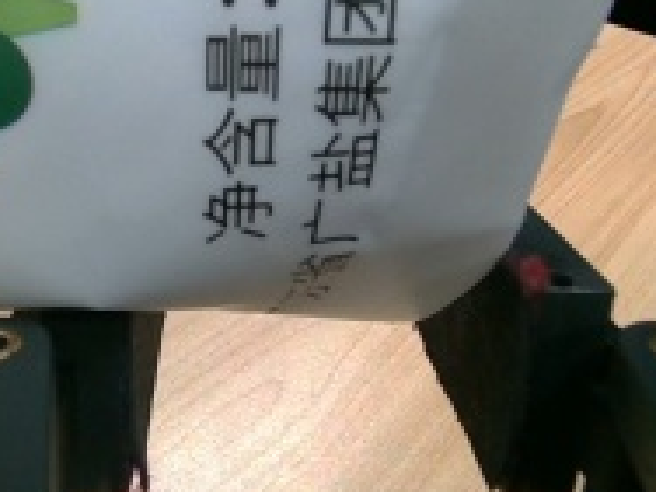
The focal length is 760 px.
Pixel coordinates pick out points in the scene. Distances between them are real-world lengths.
The straight-line distance between point (68,235) and point (560,413) is 2 inches.
Going straight from point (36,190) to point (654,249) covers 9 inches.
The range from the camera to point (560,413) is 3 inches.
From the viewpoint of this photo, point (560,472) is 3 inches away.
